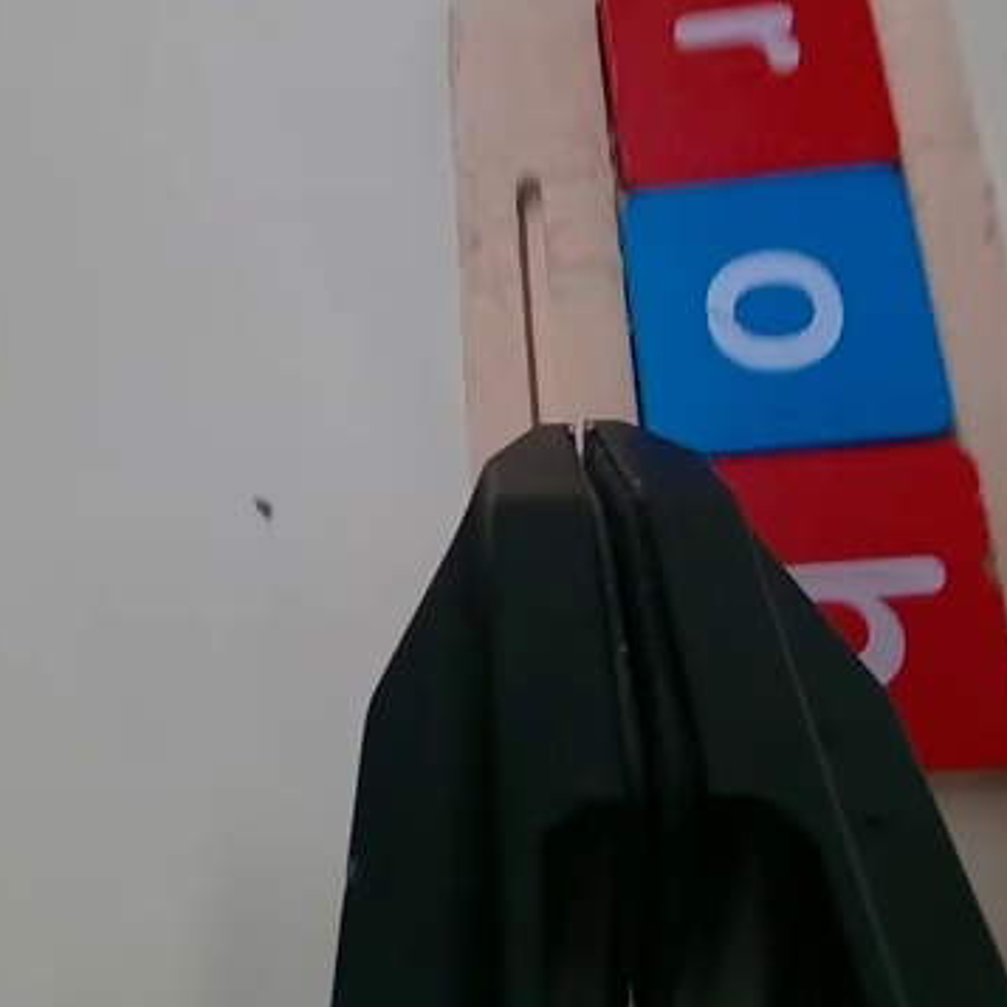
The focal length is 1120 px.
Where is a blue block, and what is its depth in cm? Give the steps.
Pixel: (785, 331)
Edges: (632, 328), (929, 298)
Span in the image = √((929 − 632)² + (328 − 298)²) = 299 px
Physical span ≈ 3.0 cm
Distance = focal length × physical span / span in the image = 1120 × 3.0 / 299 = 11.2 cm
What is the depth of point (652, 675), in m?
0.064
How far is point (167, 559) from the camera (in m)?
0.124
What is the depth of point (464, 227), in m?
0.127
